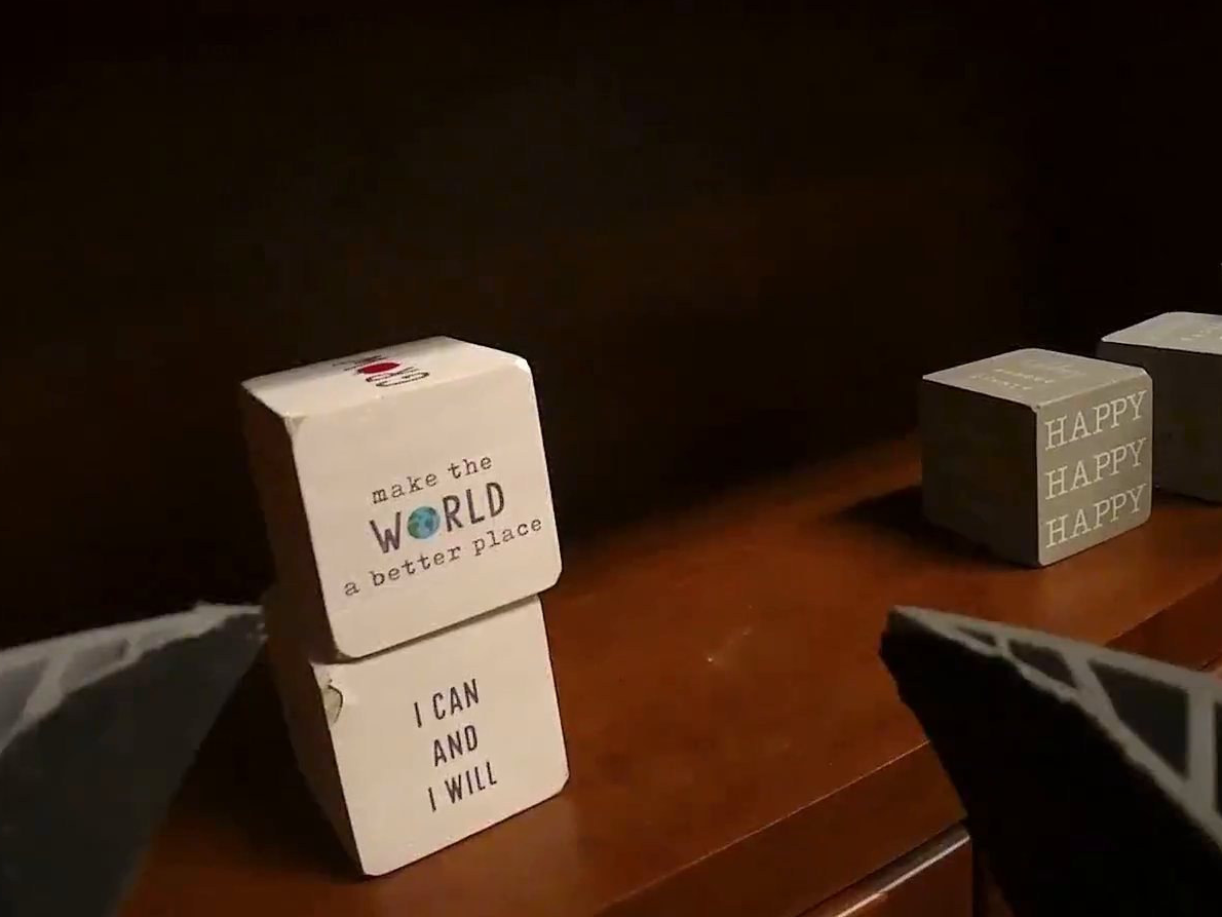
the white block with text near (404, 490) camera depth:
29 centimeters
